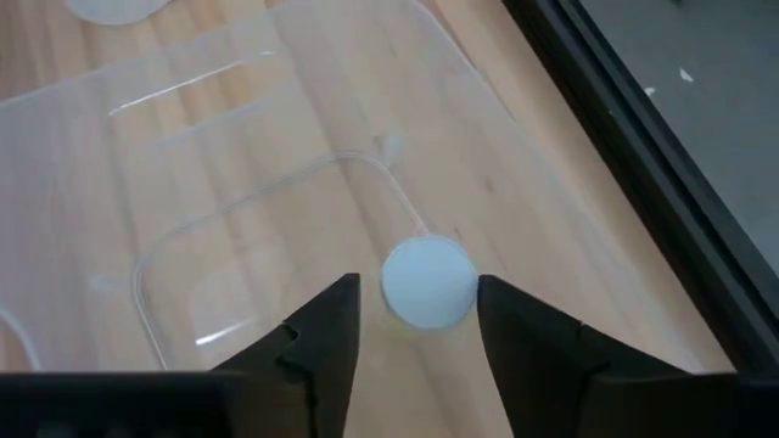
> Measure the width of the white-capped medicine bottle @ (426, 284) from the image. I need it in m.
0.025 m
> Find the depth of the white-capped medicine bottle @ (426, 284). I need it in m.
0.106 m
